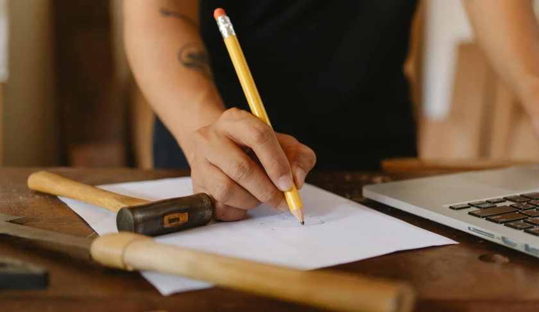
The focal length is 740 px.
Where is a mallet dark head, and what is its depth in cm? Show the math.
Position in the image: (166, 216)
Edge pixels: (116, 223), (212, 208)
Span in the image = sqrt((212 - 116)^2 + (223 - 208)^2) = 97 px
Actual span: about 6.6 cm
Distance = focal length * actual span / span in the image = 740 * 6.6 / 97 = 50.4 cm
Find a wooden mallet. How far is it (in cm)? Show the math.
Position in the image: (131, 206)
Edge pixels: (27, 182), (208, 221)
Span in the image = sqrt((208 - 27)^2 + (221 - 182)^2) = 185 px
Actual span: about 12.9 cm
Distance = focal length * actual span / span in the image = 740 * 12.9 / 185 = 51.6 cm
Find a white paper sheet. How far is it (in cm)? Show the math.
Position in the image: (272, 232)
Edge pixels: (60, 197), (455, 242)
Span in the image = sqrt((455 - 60)^2 + (242 - 197)^2) = 398 px
Actual span: about 27.8 cm
Distance = focal length * actual span / span in the image = 740 * 27.8 / 398 = 51.7 cm
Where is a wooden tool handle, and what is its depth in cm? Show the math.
Position in the image: (80, 192)
Edge pixels: (29, 178), (148, 202)
Span in the image = sqrt((148 - 29)^2 + (202 - 178)^2) = 121 px
Actual span: about 9.6 cm
Distance = focal length * actual span / span in the image = 740 * 9.6 / 121 = 58.7 cm
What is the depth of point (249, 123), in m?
0.53
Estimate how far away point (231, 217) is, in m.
0.54
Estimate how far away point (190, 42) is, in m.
0.69
